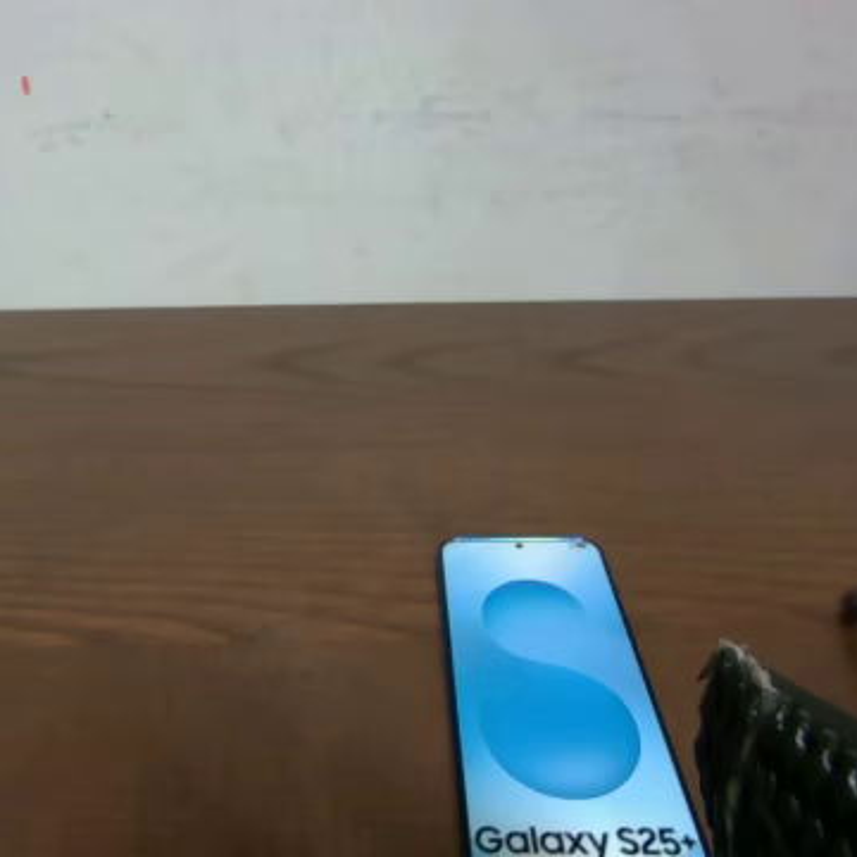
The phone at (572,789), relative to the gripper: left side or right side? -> Right.
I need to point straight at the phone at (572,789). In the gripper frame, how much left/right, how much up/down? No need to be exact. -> Right 8 cm and down 15 cm.
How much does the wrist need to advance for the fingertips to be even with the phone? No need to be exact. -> 11 cm.
